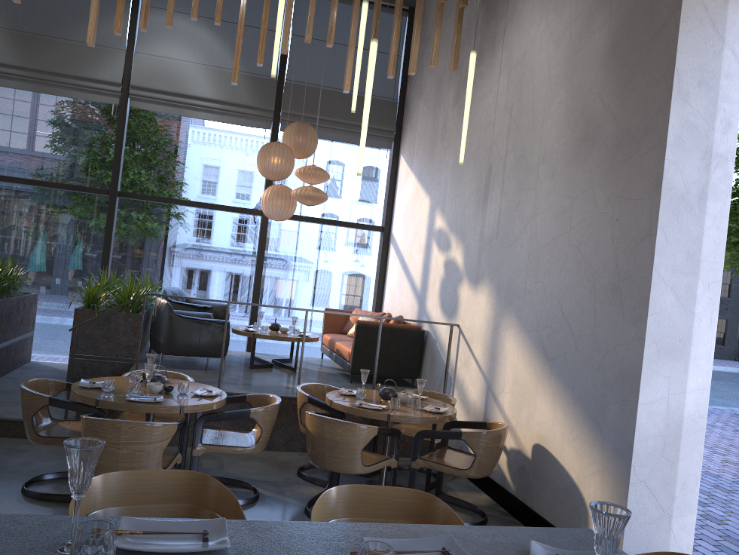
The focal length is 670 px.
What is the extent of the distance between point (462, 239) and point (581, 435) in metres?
3.00

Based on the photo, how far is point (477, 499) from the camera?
5666mm

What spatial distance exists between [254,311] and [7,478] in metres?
4.87

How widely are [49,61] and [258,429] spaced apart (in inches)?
250

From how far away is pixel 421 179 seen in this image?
28.8ft

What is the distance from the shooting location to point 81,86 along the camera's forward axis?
8.97m

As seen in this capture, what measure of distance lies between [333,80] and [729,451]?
7.70 meters

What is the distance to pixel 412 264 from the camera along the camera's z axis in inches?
345

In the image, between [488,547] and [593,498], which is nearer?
[488,547]

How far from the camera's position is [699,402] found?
4124 mm

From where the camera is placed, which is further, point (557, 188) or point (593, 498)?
point (557, 188)

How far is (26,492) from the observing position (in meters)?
4.60

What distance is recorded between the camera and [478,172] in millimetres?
6884

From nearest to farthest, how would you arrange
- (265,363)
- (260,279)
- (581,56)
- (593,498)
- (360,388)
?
(593,498) < (581,56) < (360,388) < (265,363) < (260,279)

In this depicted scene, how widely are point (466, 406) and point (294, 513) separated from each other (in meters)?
2.29

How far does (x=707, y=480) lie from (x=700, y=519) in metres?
1.71

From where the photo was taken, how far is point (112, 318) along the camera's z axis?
24.2 ft

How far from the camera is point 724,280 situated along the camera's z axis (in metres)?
31.7

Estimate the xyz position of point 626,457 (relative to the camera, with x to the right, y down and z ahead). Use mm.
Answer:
(1566, 1095, 4074)

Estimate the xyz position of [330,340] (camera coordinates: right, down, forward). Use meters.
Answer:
(-0.53, 0.84, 8.98)

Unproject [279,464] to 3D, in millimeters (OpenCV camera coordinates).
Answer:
(-818, 1687, 6048)

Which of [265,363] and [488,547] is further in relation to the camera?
[265,363]

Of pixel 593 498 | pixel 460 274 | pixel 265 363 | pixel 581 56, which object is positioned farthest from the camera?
pixel 265 363
